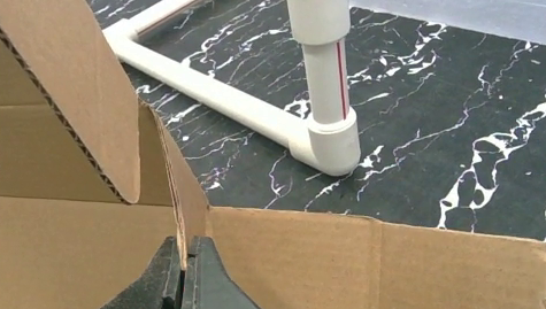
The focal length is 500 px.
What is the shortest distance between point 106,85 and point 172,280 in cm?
6.7

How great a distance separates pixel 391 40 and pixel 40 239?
39.5 cm

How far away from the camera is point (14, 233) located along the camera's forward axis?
0.213 m

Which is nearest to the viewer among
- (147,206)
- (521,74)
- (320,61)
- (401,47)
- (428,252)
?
(428,252)

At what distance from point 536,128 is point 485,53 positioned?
107mm

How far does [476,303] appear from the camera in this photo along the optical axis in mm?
153

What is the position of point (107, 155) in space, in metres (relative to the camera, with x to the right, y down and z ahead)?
(-0.045, 0.000, 0.132)

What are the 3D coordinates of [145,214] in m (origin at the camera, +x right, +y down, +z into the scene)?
(-0.052, 0.024, 0.198)

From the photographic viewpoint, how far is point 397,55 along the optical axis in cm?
48.3

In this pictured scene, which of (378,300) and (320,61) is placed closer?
(378,300)

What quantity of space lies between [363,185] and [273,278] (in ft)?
0.635

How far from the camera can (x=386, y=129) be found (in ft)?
1.333

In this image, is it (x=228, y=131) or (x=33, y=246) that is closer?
(x=33, y=246)

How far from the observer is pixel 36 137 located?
0.169m

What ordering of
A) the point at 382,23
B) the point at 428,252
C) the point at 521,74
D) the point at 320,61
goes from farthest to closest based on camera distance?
the point at 382,23, the point at 521,74, the point at 320,61, the point at 428,252

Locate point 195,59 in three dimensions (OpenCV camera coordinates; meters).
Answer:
(-0.088, -0.107, 0.562)

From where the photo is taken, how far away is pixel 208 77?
474 millimetres

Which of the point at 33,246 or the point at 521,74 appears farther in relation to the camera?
the point at 521,74

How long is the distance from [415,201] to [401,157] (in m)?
0.045

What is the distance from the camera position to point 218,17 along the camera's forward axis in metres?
0.632

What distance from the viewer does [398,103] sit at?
1.407 ft

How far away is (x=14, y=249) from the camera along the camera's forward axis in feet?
0.696

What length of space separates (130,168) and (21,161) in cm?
6.8
